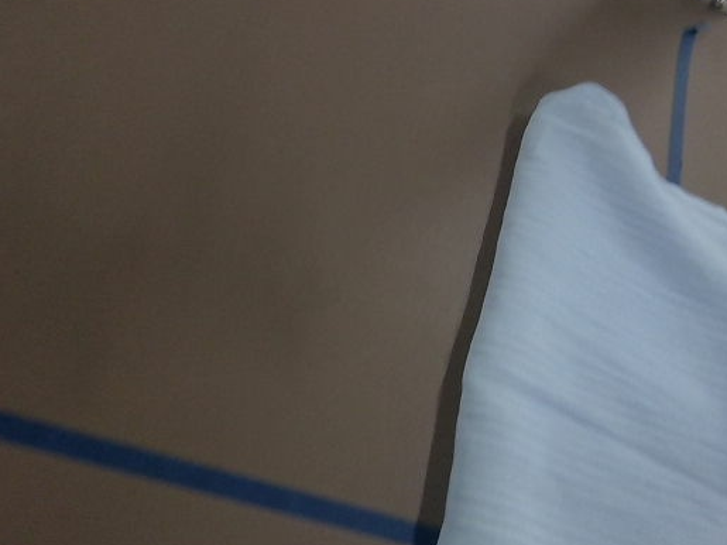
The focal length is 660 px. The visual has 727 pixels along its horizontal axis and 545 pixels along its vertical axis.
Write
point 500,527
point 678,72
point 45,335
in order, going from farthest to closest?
point 678,72, point 500,527, point 45,335

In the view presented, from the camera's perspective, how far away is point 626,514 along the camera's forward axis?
29.9 cm

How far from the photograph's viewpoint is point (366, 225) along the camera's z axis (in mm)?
298

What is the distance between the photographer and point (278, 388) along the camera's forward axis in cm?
26.6

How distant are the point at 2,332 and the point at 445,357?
6.85 inches

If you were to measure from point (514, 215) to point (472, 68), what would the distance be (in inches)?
3.31

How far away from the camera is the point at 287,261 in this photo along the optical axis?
0.282m

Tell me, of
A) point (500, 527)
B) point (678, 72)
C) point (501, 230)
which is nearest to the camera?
point (500, 527)

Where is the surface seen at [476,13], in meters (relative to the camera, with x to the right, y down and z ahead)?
(0.062, -0.143, 0.356)

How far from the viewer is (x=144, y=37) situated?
0.290 meters

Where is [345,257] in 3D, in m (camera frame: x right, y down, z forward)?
(-0.008, -0.007, 0.291)

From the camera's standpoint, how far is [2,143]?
0.850 ft

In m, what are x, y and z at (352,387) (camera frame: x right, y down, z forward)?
(-0.005, 0.048, 0.275)

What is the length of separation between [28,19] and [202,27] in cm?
7.0

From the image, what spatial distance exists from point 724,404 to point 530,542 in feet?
0.451

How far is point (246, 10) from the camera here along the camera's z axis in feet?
1.019

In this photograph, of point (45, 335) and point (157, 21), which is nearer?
point (45, 335)

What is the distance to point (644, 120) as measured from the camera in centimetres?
37.3

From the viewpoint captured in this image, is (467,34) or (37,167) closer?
(37,167)

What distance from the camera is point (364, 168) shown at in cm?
30.7

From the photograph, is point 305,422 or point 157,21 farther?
point 157,21

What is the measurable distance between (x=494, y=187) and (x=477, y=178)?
1.0 cm

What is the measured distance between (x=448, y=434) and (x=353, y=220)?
10.2 cm
